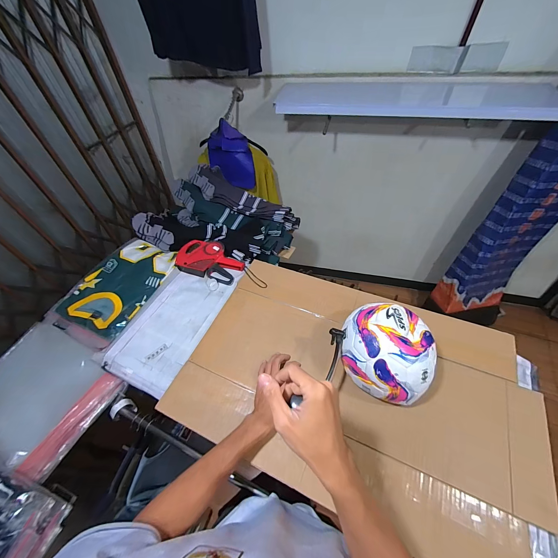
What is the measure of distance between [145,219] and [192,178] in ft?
1.028

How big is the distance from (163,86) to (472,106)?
5.759ft

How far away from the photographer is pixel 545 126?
1.245m

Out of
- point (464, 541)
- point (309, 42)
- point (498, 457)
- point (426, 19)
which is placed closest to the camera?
point (464, 541)

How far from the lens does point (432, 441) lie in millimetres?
549

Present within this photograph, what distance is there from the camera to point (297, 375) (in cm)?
33.0

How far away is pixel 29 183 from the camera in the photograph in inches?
56.95

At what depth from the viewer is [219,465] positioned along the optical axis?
0.475 metres

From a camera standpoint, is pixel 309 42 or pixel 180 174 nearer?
pixel 309 42

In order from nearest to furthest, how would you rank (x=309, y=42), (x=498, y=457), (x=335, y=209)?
(x=498, y=457)
(x=309, y=42)
(x=335, y=209)

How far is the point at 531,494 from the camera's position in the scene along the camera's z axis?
1.578 ft

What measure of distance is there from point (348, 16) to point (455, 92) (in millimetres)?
660

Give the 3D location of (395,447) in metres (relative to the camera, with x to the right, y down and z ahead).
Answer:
(0.245, 0.354, 0.544)

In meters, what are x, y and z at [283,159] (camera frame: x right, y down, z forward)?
(0.031, -0.789, 1.701)

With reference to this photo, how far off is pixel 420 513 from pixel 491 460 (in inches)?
7.17

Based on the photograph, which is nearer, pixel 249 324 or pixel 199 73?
pixel 249 324

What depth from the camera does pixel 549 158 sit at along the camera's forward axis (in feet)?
3.600

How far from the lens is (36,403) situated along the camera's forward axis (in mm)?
757

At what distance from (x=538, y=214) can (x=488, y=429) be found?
4.314 feet

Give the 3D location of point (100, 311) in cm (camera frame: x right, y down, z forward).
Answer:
(-55.4, 10.1, 80.2)

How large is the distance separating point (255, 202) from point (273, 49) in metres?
0.902

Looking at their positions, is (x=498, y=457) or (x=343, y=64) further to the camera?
(x=343, y=64)

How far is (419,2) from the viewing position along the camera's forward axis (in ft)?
3.930
